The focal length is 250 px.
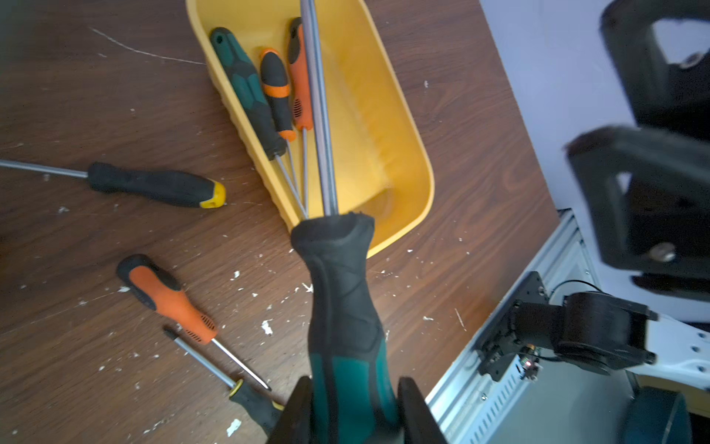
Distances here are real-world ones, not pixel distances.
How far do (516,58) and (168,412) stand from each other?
0.70 meters

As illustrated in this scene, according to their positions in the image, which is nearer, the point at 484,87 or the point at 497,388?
the point at 497,388

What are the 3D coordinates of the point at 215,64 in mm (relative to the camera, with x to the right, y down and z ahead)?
(-100, -116, 177)

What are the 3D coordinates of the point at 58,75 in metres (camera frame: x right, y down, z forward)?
(-0.223, -0.116, 0.187)

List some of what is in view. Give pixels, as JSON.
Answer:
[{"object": "teal-and-black screwdriver", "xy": [341, 307]}]

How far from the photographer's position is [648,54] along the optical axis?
8.8 cm

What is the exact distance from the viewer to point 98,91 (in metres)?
0.20

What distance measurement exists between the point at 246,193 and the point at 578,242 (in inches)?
26.84

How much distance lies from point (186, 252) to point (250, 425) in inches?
6.15

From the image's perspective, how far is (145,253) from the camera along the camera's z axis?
0.20 meters

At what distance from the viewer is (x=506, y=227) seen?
43.9 centimetres

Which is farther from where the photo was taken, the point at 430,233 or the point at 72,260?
the point at 430,233

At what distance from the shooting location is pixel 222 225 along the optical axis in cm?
23.0

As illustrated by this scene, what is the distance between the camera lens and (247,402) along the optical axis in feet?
0.70

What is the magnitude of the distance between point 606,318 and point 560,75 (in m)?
0.40

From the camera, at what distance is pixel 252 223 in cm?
24.1

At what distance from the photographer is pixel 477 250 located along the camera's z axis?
0.40 metres

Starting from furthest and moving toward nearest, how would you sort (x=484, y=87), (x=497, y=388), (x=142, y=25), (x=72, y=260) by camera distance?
1. (x=484, y=87)
2. (x=497, y=388)
3. (x=142, y=25)
4. (x=72, y=260)
